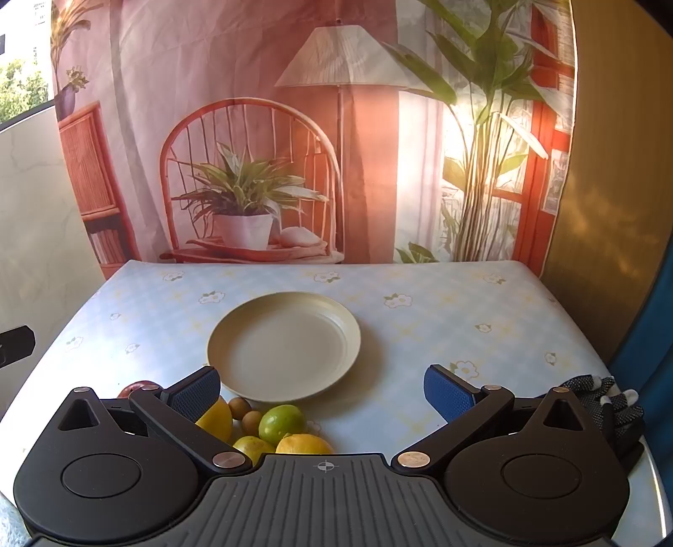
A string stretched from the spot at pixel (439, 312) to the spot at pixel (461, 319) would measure 36 millimeters.
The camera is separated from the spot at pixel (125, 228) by 687 millimeters.
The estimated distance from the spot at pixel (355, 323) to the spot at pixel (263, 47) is 506 millimeters.
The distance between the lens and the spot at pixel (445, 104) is 474 millimeters.
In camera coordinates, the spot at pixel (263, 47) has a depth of 433 millimeters.
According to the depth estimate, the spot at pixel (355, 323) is 401 millimeters from the camera.
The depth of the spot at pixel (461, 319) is 433 millimeters.
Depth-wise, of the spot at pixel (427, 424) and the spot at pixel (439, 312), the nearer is the spot at pixel (427, 424).
